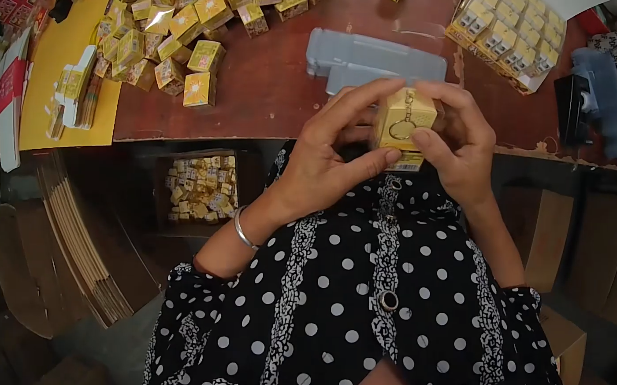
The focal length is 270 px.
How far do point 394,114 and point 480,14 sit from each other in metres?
0.294

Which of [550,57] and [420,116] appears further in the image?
[550,57]

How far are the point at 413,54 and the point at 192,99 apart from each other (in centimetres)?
34.3

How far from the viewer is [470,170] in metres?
0.220

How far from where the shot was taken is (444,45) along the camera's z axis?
37.5cm

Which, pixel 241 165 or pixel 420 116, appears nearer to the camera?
pixel 420 116

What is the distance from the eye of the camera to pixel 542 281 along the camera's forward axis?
73.5 cm

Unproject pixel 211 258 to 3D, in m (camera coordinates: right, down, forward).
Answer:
(-0.132, 0.088, 0.342)

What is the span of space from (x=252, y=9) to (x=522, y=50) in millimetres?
437

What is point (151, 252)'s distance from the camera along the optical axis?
0.768 meters

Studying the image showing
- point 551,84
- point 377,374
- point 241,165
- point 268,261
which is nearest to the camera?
point 377,374

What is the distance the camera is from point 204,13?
0.325 meters

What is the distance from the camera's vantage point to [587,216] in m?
0.776

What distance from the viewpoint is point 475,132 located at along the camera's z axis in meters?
0.202

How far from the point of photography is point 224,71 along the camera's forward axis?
1.342 feet

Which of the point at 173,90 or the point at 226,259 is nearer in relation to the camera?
the point at 226,259

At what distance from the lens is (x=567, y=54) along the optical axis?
348 millimetres

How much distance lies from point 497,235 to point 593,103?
407mm

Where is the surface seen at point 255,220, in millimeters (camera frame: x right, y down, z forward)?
(-58, 31, 295)

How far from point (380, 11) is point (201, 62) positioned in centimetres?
31.5

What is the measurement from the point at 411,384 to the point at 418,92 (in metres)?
0.237

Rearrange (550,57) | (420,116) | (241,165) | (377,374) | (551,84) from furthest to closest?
1. (241,165)
2. (551,84)
3. (550,57)
4. (420,116)
5. (377,374)

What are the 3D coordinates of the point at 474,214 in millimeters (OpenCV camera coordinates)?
(182, 26, 261)
